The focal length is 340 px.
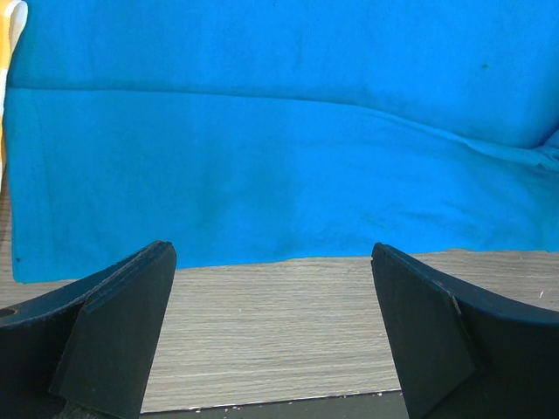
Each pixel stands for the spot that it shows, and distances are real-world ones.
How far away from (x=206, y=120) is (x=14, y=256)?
0.484ft

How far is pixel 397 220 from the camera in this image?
0.948ft

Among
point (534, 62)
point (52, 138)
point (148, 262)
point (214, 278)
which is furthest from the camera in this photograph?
point (534, 62)

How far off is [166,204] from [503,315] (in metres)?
0.208

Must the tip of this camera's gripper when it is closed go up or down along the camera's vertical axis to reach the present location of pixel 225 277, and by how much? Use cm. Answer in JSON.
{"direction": "down", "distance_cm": 3.1}

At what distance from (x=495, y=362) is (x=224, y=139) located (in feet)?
0.682

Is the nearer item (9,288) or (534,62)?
(9,288)

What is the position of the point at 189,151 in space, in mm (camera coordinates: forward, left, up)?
(235, 63, 41)

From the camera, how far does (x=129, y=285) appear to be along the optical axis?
0.346 ft

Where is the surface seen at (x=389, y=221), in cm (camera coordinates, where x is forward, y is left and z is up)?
(28.7, -9.2, -0.8)

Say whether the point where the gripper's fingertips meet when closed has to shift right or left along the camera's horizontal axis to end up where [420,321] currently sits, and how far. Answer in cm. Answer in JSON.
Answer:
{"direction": "right", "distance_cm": 4.6}

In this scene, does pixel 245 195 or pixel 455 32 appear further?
pixel 455 32

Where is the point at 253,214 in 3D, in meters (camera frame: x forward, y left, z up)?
(0.254, 0.020, -0.002)

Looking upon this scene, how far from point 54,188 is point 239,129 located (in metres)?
0.125

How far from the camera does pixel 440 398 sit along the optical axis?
0.090m

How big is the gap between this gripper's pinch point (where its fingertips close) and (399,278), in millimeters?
54

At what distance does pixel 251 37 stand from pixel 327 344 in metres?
0.248

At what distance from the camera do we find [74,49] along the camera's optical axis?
0.208 metres

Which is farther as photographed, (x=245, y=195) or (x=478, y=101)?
(x=478, y=101)

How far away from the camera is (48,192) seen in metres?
0.213

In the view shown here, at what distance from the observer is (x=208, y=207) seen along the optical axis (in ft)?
0.801

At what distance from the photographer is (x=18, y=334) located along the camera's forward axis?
0.061 meters

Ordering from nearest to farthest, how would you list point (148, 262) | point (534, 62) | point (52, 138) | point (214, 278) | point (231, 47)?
point (148, 262) → point (52, 138) → point (231, 47) → point (214, 278) → point (534, 62)

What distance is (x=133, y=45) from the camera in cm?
21.7

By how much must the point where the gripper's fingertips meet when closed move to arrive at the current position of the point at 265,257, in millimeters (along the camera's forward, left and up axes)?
(112, 8, -17)

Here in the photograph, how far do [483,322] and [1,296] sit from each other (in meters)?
0.268

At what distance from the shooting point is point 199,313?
0.257m
